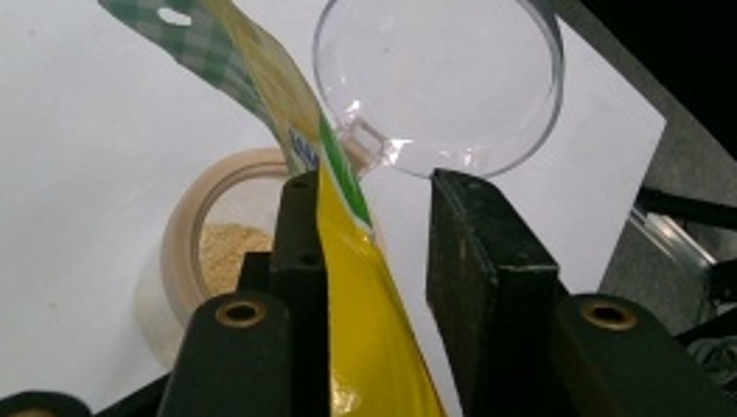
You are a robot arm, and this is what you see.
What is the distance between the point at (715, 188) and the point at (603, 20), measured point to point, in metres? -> approx. 0.538m
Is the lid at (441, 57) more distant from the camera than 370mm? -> no
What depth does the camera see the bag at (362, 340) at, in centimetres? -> approx. 7.8cm
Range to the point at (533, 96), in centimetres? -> approx. 18.8cm
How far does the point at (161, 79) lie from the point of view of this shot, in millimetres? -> approx. 307mm
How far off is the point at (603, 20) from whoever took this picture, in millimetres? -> approx. 1354mm
